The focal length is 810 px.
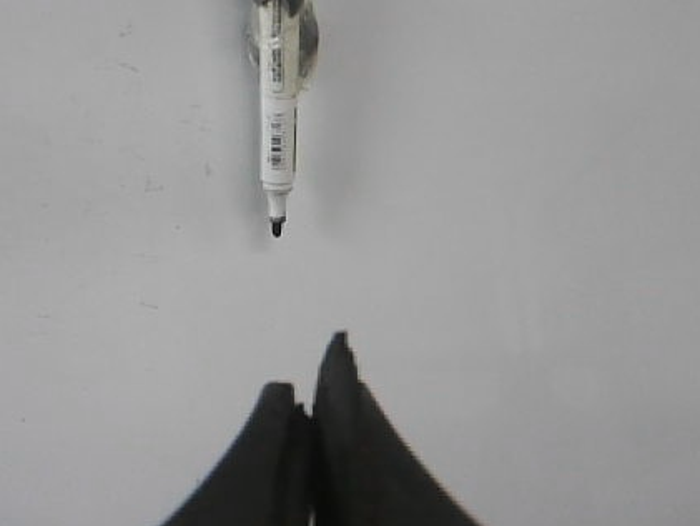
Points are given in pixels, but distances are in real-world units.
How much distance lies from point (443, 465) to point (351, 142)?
0.18 m

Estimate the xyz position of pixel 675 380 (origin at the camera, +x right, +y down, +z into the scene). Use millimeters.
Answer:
(165, 60, 424)

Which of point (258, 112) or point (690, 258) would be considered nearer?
point (258, 112)

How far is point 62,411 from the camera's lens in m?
0.39

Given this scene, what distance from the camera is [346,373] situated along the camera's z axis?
4.56 inches

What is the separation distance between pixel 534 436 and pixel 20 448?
0.839 feet

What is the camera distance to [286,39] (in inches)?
12.37

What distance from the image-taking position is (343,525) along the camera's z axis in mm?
88

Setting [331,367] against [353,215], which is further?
[353,215]

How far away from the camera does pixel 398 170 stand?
36.5 centimetres

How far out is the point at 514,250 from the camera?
0.39 meters

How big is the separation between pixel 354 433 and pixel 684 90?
0.32 meters

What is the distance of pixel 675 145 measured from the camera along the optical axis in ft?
1.24

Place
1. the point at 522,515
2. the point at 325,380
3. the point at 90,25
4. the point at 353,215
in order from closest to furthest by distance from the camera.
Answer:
1. the point at 325,380
2. the point at 90,25
3. the point at 353,215
4. the point at 522,515

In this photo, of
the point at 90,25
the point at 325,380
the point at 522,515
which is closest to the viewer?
the point at 325,380

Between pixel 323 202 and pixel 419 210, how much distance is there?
0.146 feet

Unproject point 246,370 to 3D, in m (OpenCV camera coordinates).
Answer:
(-0.050, 0.052, 0.390)

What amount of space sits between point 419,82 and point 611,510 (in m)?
0.26

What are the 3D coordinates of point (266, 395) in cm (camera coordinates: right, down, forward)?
(-1.2, 2.0, 12.0)

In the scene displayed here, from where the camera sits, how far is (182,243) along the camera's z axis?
36.4 centimetres

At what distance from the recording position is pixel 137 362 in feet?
1.25

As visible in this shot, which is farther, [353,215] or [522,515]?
[522,515]

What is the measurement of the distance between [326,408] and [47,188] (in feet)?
0.89
